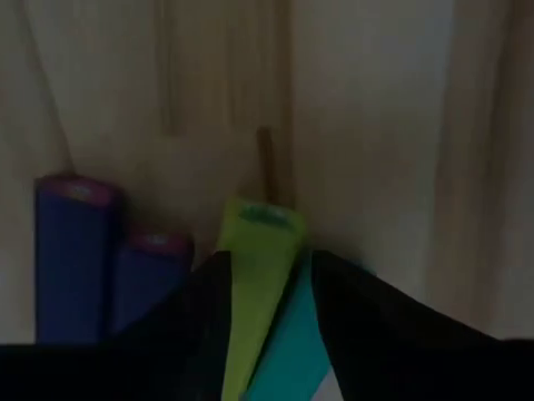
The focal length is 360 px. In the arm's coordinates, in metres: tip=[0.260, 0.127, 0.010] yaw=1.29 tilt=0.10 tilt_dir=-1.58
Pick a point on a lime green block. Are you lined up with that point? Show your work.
Lime green block: pixel (256, 262)
Where the gripper would land: (273, 266)
Offset right in the picture: about -0.006 m
Offset up in the picture: about 0.002 m
Picture right, in the arm's axes = (cos(yaw), sin(yaw)) = (cos(1.29), sin(1.29)) = (0.277, 0.961)
Picture up, in the arm's axes = (-sin(yaw), cos(yaw)) = (-0.961, 0.277)
Move = offset right * picture right + offset up * picture up = -0.006 * (0.277, 0.961) + 0.002 * (-0.961, 0.277) = (-0.004, -0.005) m
New position = tip + move = (0.260, 0.127) + (-0.004, -0.005) = (0.256, 0.122) m
Length of the move = sqrt((-0.004)^2 + (-0.005)^2) = 0.006 m
Lined up (within 0.02 m)? 0.006 < 0.02, so yes
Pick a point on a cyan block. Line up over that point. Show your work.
Cyan block: pixel (288, 348)
Where the gripper would land: (273, 266)
Offset right in the picture: about 0.005 m
Offset up in the picture: about -0.029 m
Picture right, in the arm's axes = (cos(yaw), sin(yaw)) = (cos(1.29), sin(1.29)) = (0.277, 0.961)
Picture up, in the arm's axes = (-sin(yaw), cos(yaw)) = (-0.961, 0.277)
Move = offset right * picture right + offset up * picture up = 0.005 * (0.277, 0.961) + (-0.029) * (-0.961, 0.277) = (0.029, -0.003) m
New position = tip + move = (0.260, 0.127) + (0.029, -0.003) = (0.289, 0.124) m
Length of the move = sqrt(0.029^2 + (-0.003)^2) = 0.029 m
Already lined up (within 0.02 m)? 0.029 >= 0.02, so no
